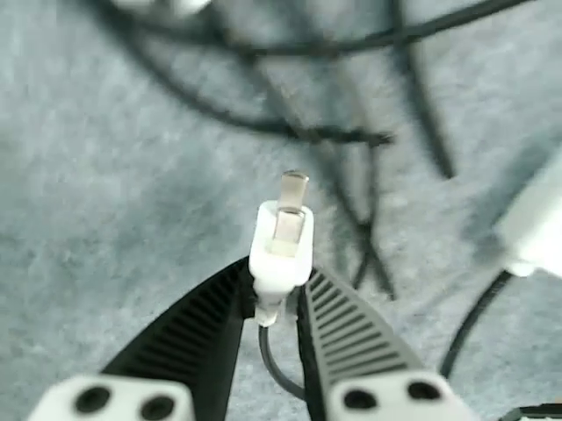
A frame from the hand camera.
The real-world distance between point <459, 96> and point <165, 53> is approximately 8.8 centimeters.
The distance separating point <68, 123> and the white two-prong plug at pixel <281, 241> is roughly 7.4 centimeters.
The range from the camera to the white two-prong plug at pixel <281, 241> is 10.0 centimeters.
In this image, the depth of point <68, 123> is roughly 11.8 centimeters.
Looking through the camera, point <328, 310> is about 9.9 centimeters away.
